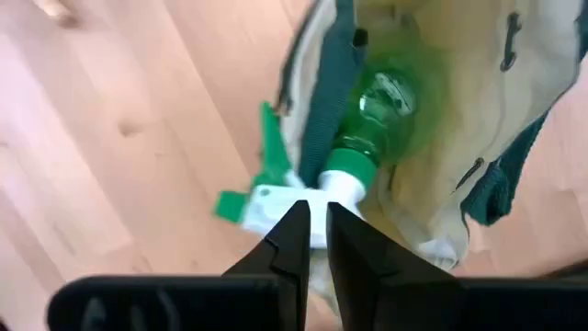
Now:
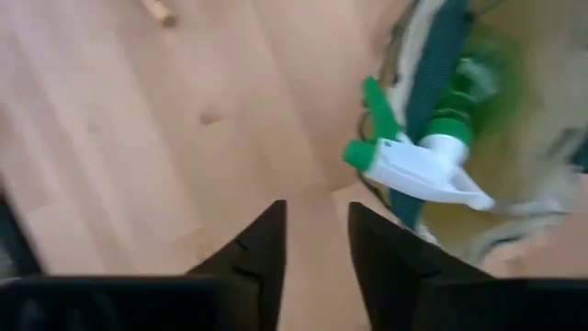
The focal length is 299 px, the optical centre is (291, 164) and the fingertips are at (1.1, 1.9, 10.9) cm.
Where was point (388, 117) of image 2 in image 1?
[279, 151]
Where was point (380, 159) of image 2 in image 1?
[253, 211]
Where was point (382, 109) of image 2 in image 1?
[274, 142]
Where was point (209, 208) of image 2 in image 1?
[139, 221]
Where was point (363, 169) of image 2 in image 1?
[235, 221]
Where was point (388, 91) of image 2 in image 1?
[282, 119]
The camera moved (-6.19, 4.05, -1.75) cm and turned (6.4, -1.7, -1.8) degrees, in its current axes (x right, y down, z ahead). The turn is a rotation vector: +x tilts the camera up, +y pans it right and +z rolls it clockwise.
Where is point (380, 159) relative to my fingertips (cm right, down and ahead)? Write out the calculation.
Match in image 1: (253, 211)
Lens distortion: small
With the camera's turn undone = (253, 211) rotated by (-6.4, 1.7, 1.8) degrees = (259, 245)
Disparity in x = 259 - 380 = -121 px
Pixels from centre = 259 - 291 = -32 px
Depth = (focal length × move right - pixels from centre × move ahead) / disparity = (299 × (-6.19) - (-32) × (-1.75)) / (-121) = (-1850.81 - 56) / (-121) = -1906.81 / (-121) = 15.8 cm
Right of the camera = (x - centre x) × depth / focal length = (380 - 291) × 15.8 / 299 = 4.7 cm
Down from the camera = (y - centre y) × depth / focal length = (159 - 164) × 15.8 / 299 = -0.3 cm
Offset = (right, down, depth) - fingertips = (4.7, -0.3, 15.8) - (1.1, 1.9, 10.9) = (3.6, -2.2, 4.9) cm
If I closed now, would that point be between the fingertips? no
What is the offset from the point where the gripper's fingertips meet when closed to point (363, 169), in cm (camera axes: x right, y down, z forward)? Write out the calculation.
Match in image 1: (235, 221)
Lens distortion: small
With the camera's turn undone = (235, 221) rotated by (-6.4, 1.7, 1.8) degrees = (240, 254)
Disparity in x = 240 - 363 = -123 px
Pixels from centre = 240 - 291 = -51 px
Depth = (focal length × move right - pixels from centre × move ahead) / disparity = (299 × (-6.19) - (-51) × (-1.75)) / (-123) = (-1850.81 - 89.25) / (-123) = -1940.06 / (-123) = 15.8 cm
Right of the camera = (x - centre x) × depth / focal length = (363 - 291) × 15.8 / 299 = 3.8 cm
Down from the camera = (y - centre y) × depth / focal length = (169 - 164) × 15.8 / 299 = 0.3 cm
Offset = (right, down, depth) - fingertips = (3.8, 0.3, 15.8) - (1.1, 1.9, 10.9) = (2.7, -1.6, 4.9) cm
If I closed now, would that point be between the fingertips? no
